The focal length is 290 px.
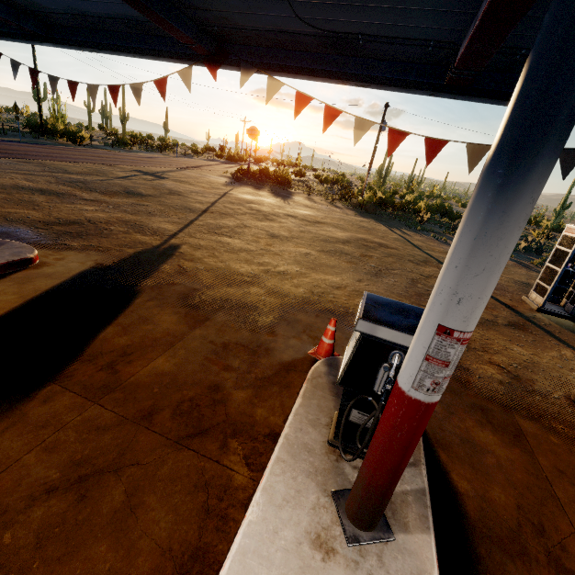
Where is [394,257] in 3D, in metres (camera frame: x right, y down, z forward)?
(4.46, -1.25, 12.25)

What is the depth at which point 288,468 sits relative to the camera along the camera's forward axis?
274cm

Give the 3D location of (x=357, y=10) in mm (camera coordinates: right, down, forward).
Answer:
(705, -2779, 2932)

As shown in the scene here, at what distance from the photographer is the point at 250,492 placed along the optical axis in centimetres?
268

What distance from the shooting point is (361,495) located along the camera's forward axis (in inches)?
89.4

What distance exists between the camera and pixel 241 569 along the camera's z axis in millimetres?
2014

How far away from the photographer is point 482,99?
3.79 metres

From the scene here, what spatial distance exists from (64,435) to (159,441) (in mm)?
900

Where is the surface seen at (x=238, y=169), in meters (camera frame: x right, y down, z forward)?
(-4.94, -11.85, 29.43)

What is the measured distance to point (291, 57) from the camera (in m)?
4.29

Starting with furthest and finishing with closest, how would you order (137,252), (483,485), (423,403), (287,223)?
(287,223) → (137,252) → (483,485) → (423,403)

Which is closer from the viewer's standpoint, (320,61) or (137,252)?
(320,61)

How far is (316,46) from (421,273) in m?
8.64

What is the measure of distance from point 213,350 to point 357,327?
280 centimetres

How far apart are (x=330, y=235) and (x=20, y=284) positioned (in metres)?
11.0

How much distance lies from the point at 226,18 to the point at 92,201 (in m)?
9.67

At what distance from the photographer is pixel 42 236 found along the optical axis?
24.0 ft

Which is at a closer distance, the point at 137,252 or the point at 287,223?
the point at 137,252

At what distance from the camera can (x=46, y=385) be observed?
10.9 feet

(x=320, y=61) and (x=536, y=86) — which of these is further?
(x=320, y=61)

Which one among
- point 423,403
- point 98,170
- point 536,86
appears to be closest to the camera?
point 536,86

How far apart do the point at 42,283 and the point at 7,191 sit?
7.02 meters

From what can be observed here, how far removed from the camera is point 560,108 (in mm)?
1233
